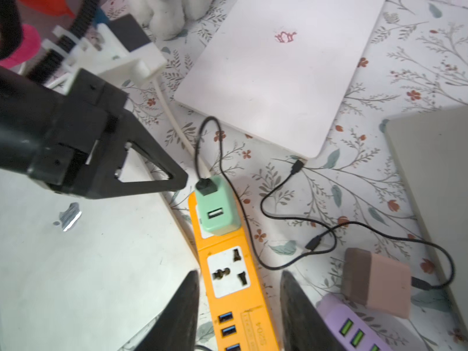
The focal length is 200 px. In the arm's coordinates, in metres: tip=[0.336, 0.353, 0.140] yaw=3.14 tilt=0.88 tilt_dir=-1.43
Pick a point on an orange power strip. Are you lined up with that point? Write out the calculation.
Orange power strip: pixel (225, 242)
Where the gripper would land if lowered vertically: (257, 274)
Error right in the image ~ -0.030 m
Error up in the image ~ 0.025 m
Image right, in the arm's axes = (cos(yaw), sin(yaw)) = (cos(3.14), sin(3.14)) = (-1.000, 0.002)
Image up, in the arm's axes = (-sin(yaw), cos(yaw)) = (-0.002, -1.000)
Move = error right * image right + error up * image up = -0.030 * (-1.000, 0.002) + 0.025 * (-0.002, -1.000) = (0.030, -0.025) m
Target = tip + move = (0.336, 0.353) + (0.030, -0.025) = (0.366, 0.328) m
Distance to move = sqrt(0.030**2 + (-0.025)**2) = 0.039 m
Lined up (within 0.02 m)? 0.039 >= 0.02, so no
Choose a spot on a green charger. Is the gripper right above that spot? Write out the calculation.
Green charger: pixel (217, 209)
Where the gripper would land if lowered vertically: (257, 274)
Error right in the image ~ -0.025 m
Error up in the image ~ 0.044 m
Image right, in the arm's axes = (cos(yaw), sin(yaw)) = (cos(3.14), sin(3.14)) = (-1.000, 0.002)
Image up, in the arm's axes = (-sin(yaw), cos(yaw)) = (-0.002, -1.000)
Move = error right * image right + error up * image up = -0.025 * (-1.000, 0.002) + 0.044 * (-0.002, -1.000) = (0.025, -0.044) m
Target = tip + move = (0.336, 0.353) + (0.025, -0.044) = (0.361, 0.309) m
Distance to move = sqrt(0.025**2 + (-0.044)**2) = 0.051 m
Lined up (within 0.02 m)? 0.051 >= 0.02, so no
